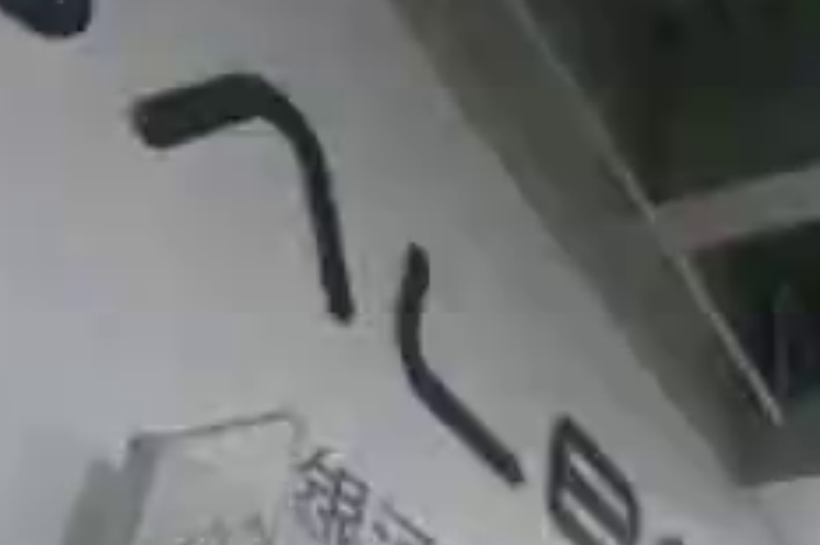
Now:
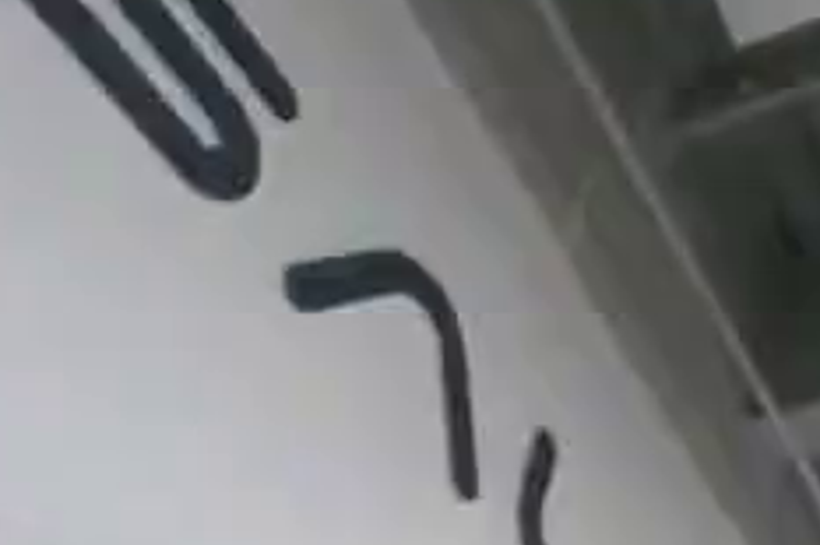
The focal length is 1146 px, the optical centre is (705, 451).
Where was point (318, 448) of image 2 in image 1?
[173, 259]
